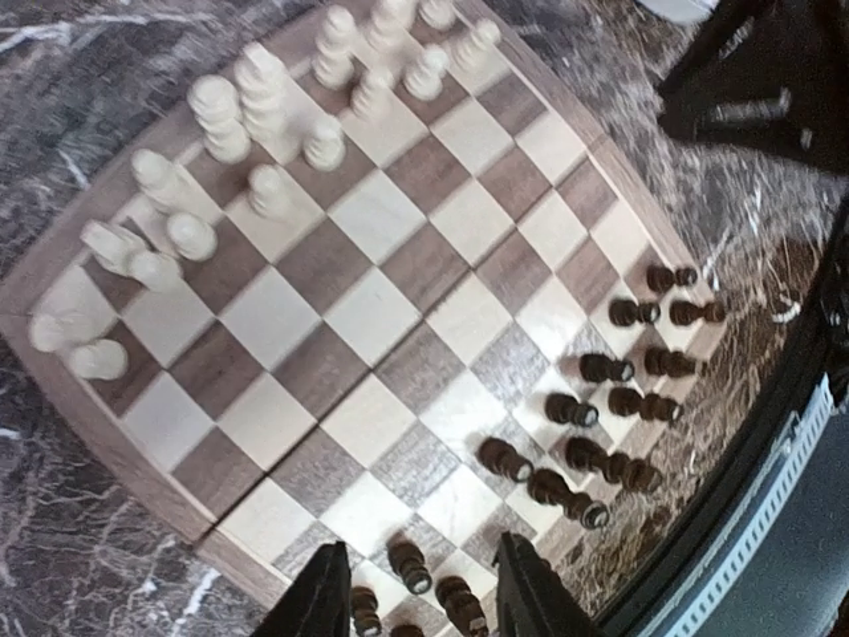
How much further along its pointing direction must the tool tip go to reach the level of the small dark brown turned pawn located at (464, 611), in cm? ~3.8 cm
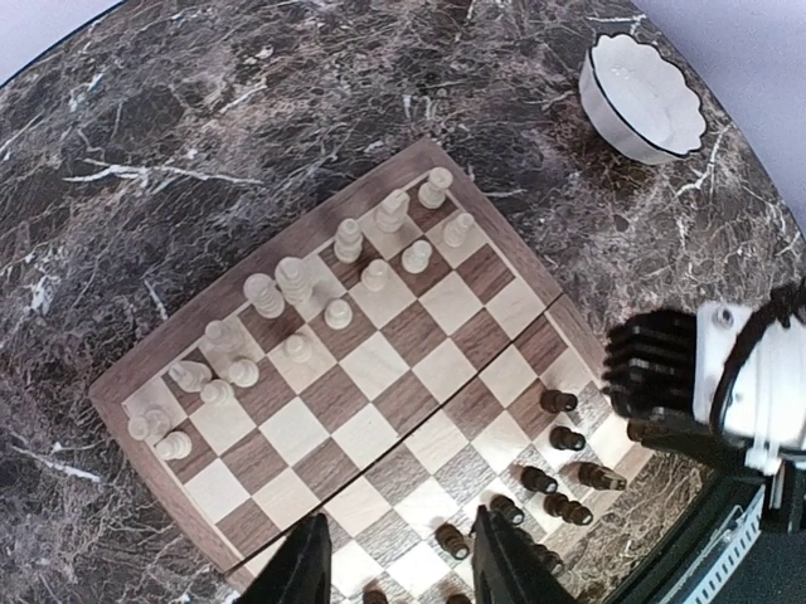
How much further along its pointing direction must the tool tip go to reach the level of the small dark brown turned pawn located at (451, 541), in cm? ~8.4 cm
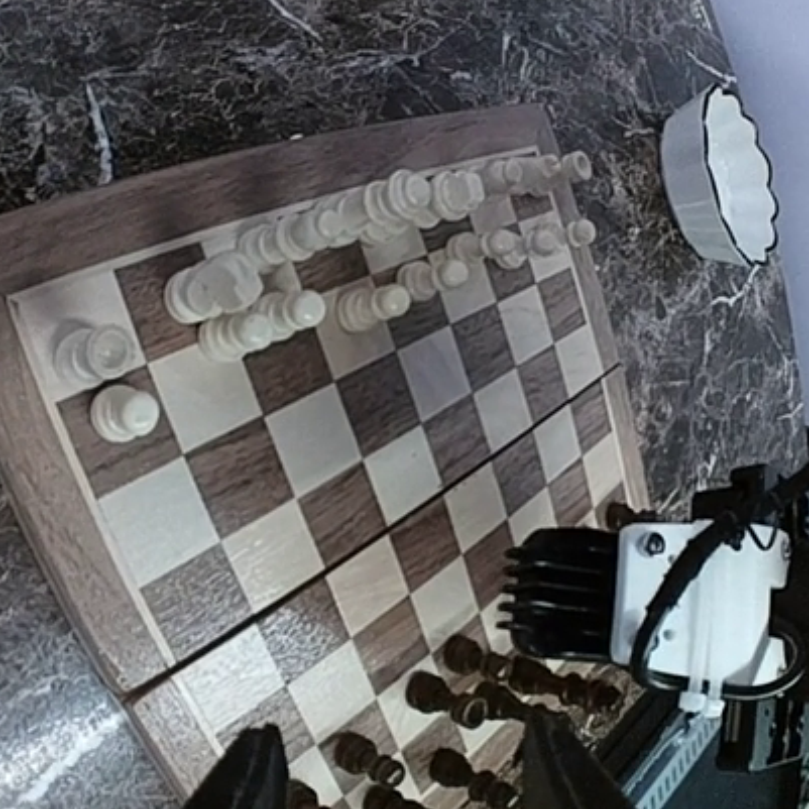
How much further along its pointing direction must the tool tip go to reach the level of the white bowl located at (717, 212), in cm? ~37.1 cm
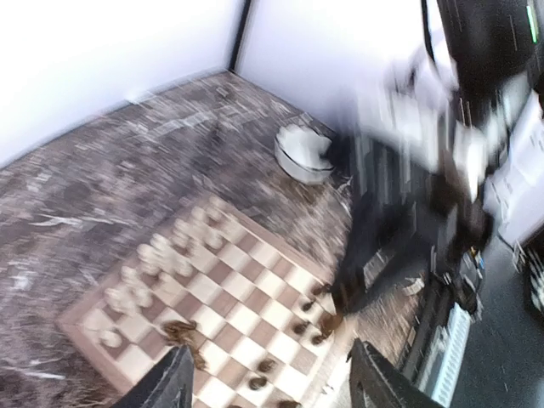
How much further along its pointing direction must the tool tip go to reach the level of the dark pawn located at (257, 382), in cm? ~11.4 cm
